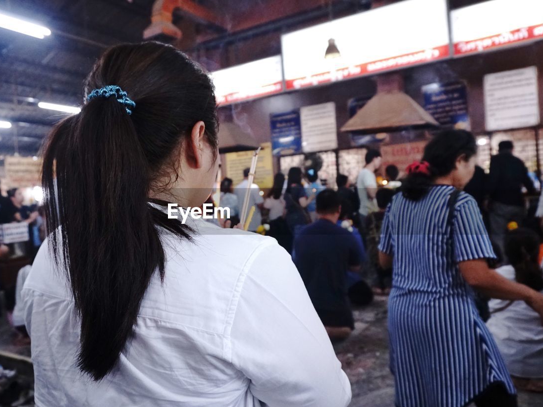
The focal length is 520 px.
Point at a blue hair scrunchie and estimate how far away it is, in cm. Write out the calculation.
Position in the image: (114, 93)
Opposite edges: (94, 89), (135, 103)
Apparent size = sqrt((135 - 94)**2 + (103 - 89)**2) = 43 px
True size ~ 6.4 cm
Depth = focal length * true size / apparent size = 520 * 6.4 / 43 = 77.4 cm
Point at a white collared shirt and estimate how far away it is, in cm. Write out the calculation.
Position in the image: (195, 341)
Opposite edges: (33, 346), (327, 338)
Apparent size = sqrt((327 - 33)**2 + (346 - 338)**2) = 294 px
True size ~ 43.1 cm
Depth = focal length * true size / apparent size = 520 * 43.1 / 294 = 76.2 cm
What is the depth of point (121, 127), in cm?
75.1
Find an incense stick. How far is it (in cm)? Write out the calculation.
Position in the image: (249, 187)
Opposite edges: (243, 229), (256, 148)
Apparent size = sqrt((256 - 243)**2 + (229 - 148)**2) = 82 px
True size ~ 13.0 cm
Depth = focal length * true size / apparent size = 520 * 13.0 / 82 = 82.4 cm
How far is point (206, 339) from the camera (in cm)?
73.3
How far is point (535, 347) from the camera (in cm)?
251.0
